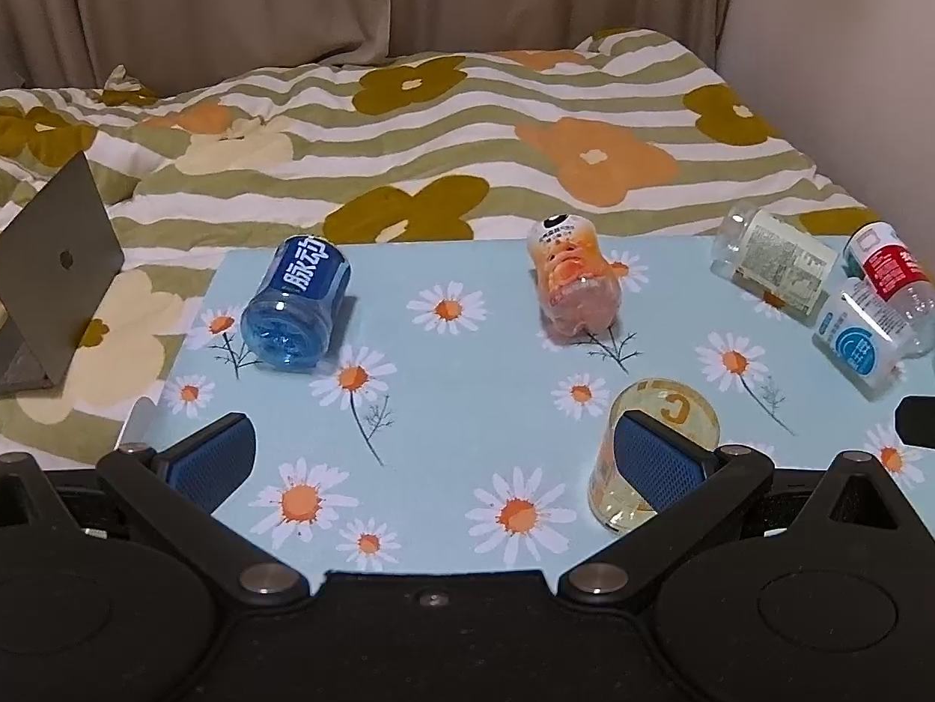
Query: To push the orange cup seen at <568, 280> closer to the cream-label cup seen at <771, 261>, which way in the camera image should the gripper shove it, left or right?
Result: right
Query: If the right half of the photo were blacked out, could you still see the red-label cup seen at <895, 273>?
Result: no
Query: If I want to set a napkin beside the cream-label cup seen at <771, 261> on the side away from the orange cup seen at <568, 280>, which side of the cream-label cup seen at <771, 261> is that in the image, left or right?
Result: right
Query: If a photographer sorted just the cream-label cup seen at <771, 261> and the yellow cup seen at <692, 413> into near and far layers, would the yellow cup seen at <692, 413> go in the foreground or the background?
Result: the foreground
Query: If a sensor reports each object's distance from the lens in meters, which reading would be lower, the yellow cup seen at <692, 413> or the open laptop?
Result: the yellow cup
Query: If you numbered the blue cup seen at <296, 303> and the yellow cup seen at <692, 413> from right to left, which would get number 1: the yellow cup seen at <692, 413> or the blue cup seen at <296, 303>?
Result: the yellow cup
